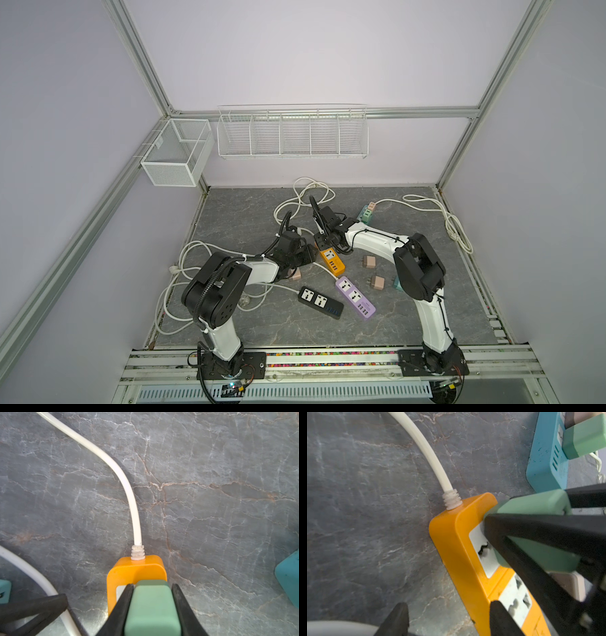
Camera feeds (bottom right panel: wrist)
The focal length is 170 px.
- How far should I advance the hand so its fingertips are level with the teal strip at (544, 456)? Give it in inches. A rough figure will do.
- 7 inches along the approach axis.
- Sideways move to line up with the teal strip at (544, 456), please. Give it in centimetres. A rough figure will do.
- For the teal strip at (544, 456): 13 centimetres right.
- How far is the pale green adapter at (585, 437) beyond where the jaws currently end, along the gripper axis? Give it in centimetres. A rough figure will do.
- Still 17 centimetres.
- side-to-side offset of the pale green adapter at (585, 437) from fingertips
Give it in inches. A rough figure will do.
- 7 inches right, approximately.
